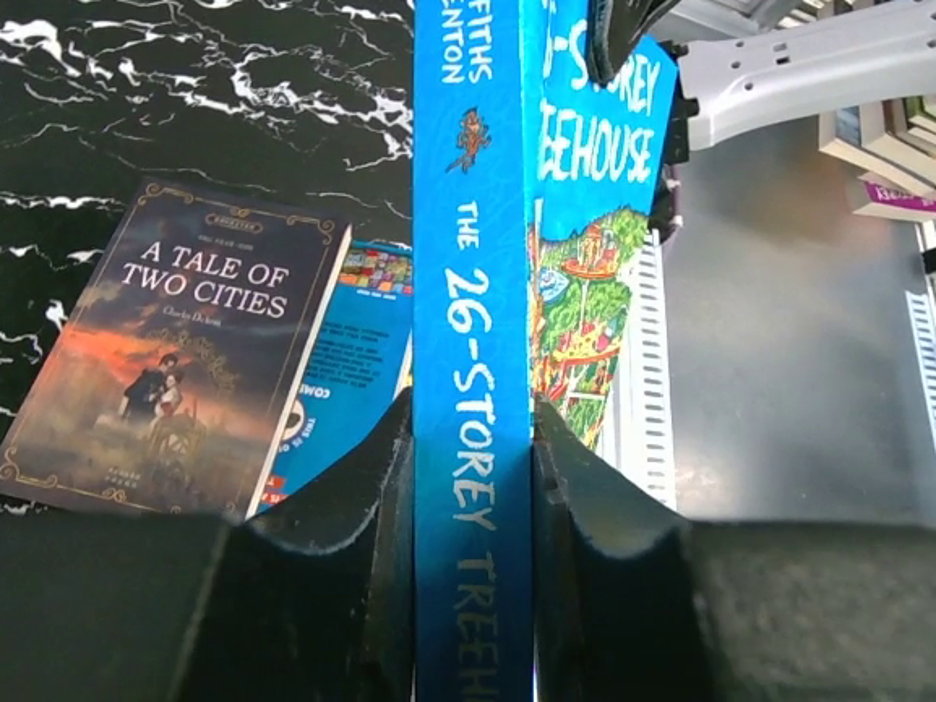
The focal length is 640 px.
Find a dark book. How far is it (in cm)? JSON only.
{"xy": [154, 409], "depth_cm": 36.2}
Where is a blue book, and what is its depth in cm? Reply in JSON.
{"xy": [357, 370], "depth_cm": 39.7}
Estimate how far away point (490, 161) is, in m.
0.112
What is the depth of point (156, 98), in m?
0.456
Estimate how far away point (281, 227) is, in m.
0.409
